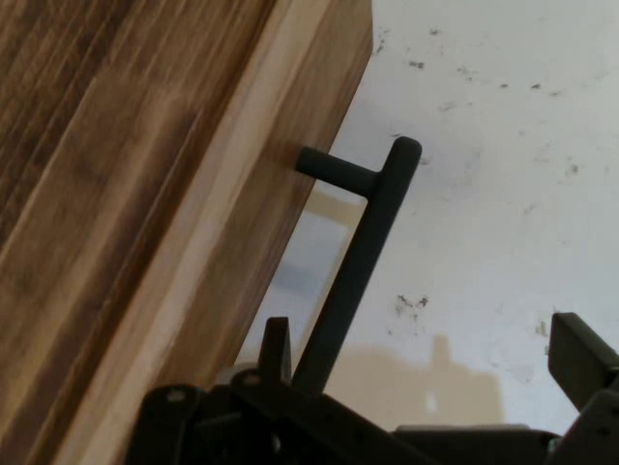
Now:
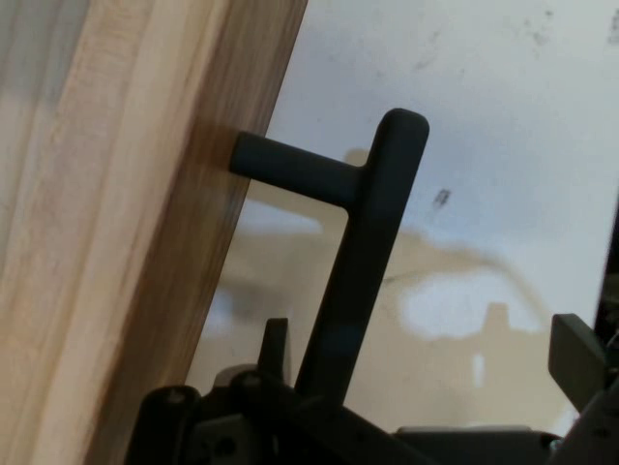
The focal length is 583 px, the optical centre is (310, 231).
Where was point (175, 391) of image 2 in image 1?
on the gripper
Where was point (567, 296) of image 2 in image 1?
out of view
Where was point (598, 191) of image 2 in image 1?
out of view
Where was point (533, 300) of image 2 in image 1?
out of view
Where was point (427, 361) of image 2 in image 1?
out of view
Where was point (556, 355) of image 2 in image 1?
on the gripper
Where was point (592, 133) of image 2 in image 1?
out of view
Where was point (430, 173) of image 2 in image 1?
out of view
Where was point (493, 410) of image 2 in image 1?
out of view
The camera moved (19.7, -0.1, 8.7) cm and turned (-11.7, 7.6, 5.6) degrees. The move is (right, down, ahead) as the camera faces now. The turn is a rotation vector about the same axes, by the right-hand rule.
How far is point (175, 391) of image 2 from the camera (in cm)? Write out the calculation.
Match in image 1: it moves with the camera, so can't triangulate
Estimated depth ≈ 12.1 cm
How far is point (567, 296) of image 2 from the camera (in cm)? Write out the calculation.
Match in image 1: out of view, so can't triangulate
Estimated depth ≈ 23.9 cm
